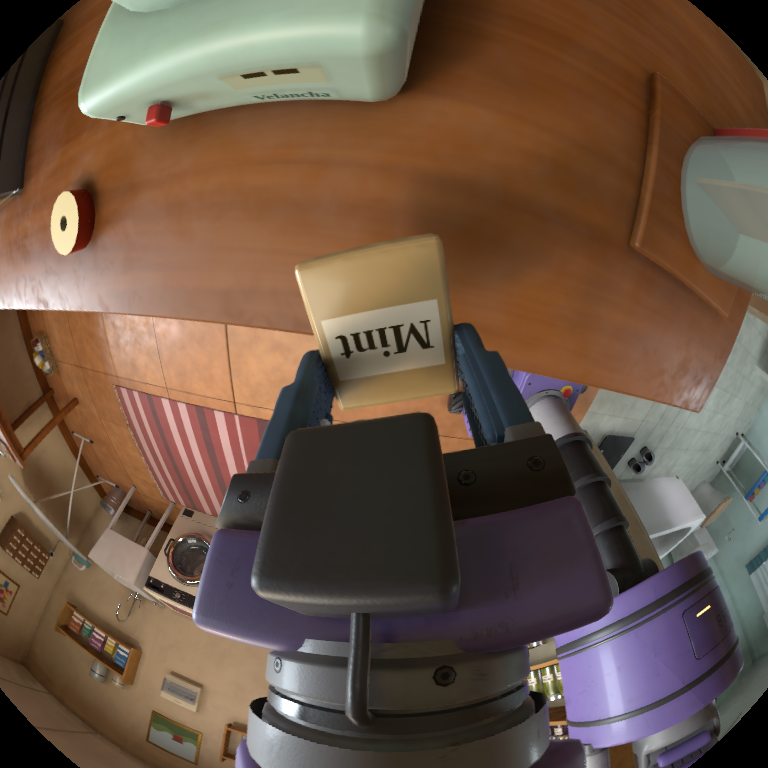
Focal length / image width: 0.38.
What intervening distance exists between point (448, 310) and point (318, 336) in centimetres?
6.4

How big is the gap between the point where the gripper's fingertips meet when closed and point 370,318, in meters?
0.029

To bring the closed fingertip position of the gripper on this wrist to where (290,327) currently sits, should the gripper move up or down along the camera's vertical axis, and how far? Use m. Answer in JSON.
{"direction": "up", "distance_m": 0.033}

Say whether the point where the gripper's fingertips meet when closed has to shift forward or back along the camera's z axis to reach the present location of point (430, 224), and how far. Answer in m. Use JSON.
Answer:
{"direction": "forward", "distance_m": 0.030}

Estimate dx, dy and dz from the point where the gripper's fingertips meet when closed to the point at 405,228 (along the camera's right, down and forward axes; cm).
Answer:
(1.2, -9.7, 3.2)

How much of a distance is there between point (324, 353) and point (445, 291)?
0.218 ft

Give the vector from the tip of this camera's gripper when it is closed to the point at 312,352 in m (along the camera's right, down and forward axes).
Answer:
(-0.041, -0.002, -0.007)

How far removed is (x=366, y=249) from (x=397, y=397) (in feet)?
0.257

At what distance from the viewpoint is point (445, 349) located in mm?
143

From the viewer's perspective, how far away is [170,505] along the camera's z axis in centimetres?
192.6

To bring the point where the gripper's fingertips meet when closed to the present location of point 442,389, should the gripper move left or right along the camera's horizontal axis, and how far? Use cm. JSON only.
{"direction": "right", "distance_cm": 2.8}

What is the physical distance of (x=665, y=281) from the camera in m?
0.185

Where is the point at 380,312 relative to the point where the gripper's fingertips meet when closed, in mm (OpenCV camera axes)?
(-5, -19, -24)

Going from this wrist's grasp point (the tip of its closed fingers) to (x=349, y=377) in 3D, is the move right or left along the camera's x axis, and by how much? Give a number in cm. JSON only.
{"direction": "left", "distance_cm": 2.1}

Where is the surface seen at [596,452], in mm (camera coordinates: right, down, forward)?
(1096, 353, 1221)

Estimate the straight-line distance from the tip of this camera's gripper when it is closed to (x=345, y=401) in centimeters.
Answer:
3.4

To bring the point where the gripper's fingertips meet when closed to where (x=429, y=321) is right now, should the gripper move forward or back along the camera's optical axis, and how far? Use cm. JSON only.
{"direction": "back", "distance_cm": 2.2}

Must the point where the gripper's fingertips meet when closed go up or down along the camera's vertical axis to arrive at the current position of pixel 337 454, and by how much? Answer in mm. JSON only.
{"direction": "down", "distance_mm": 27}

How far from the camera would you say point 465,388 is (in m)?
0.138

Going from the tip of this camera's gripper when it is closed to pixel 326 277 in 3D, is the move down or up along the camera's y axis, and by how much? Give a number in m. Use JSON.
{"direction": "up", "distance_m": 0.034}
